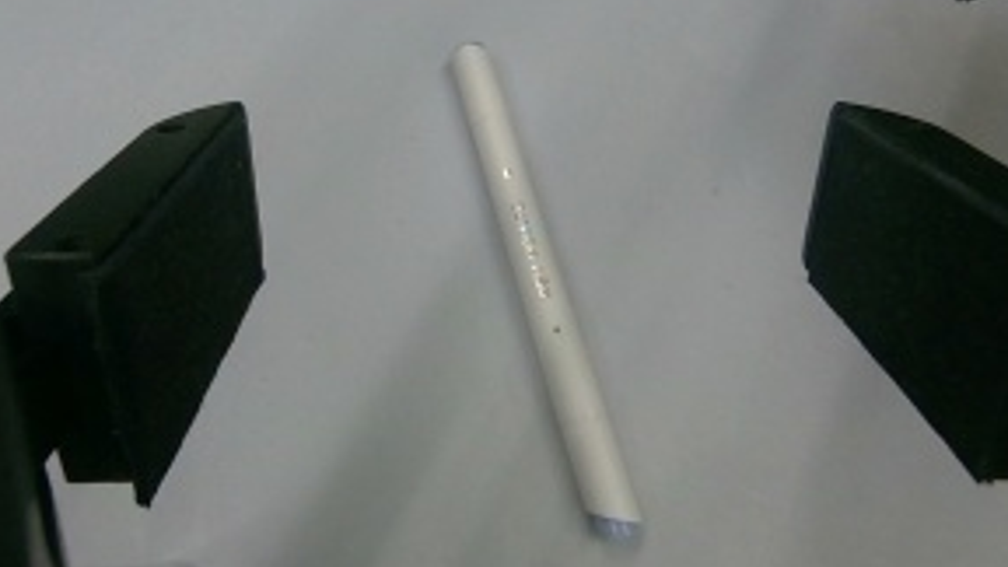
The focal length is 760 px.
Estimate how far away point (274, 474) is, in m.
0.196
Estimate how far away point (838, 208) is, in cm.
9.9
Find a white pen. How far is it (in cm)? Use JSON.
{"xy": [544, 278], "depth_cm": 21.7}
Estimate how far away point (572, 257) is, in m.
0.228
